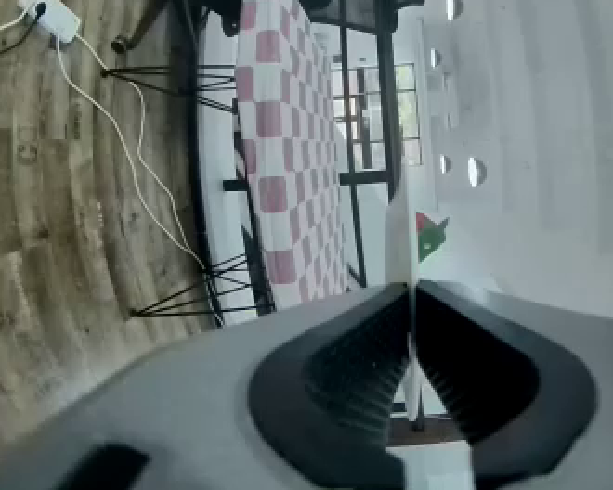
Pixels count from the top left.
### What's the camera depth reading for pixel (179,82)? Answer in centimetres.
132

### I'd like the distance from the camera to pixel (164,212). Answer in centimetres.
139

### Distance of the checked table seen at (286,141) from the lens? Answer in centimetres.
74

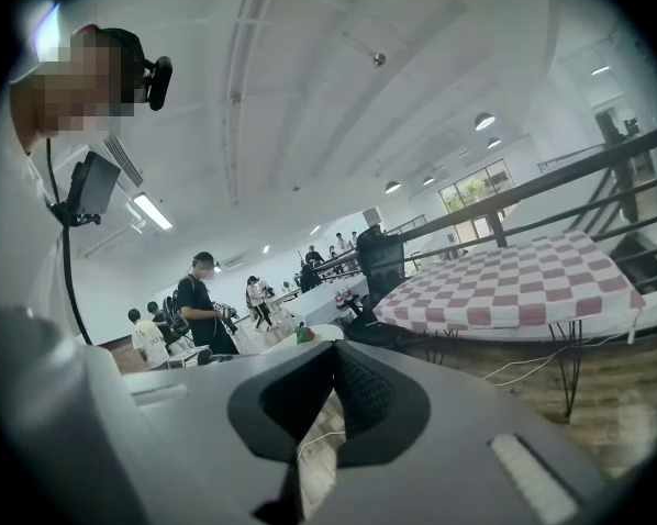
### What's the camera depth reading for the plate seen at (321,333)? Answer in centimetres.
35

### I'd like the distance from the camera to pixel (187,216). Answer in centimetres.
356

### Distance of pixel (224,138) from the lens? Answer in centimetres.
218

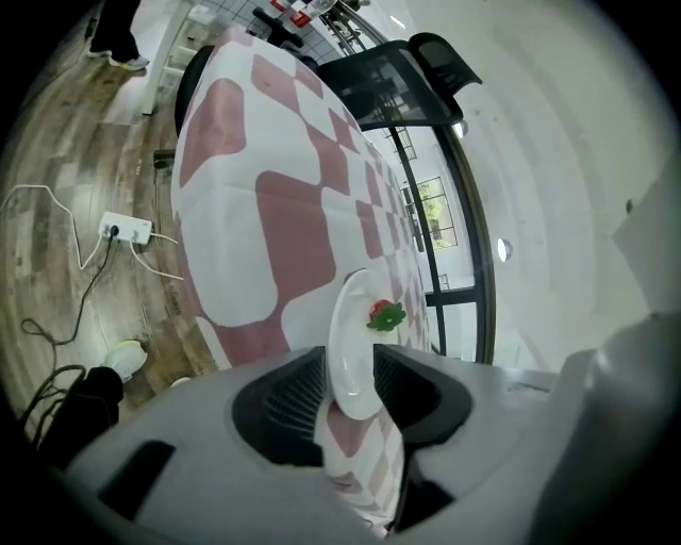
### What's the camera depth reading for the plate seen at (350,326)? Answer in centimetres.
16

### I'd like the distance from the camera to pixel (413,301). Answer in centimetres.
43

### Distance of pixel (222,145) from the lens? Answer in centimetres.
7

